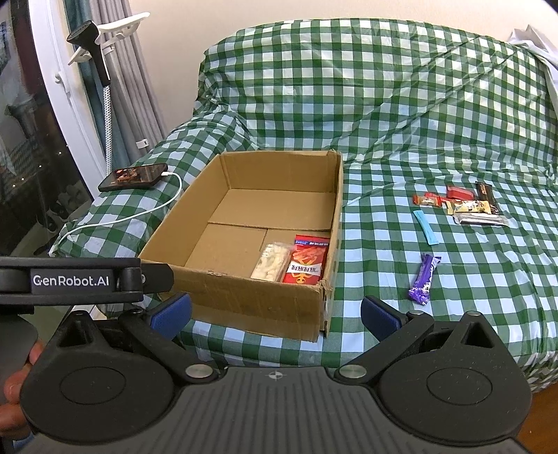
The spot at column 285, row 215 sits 541 mm from the camera.
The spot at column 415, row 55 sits 550 mm from the camera.
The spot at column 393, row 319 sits 92 mm from the camera.
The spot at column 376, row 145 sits 699 mm from the camera.
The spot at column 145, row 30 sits 749 mm from the camera.
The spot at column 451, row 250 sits 428 mm from the camera.
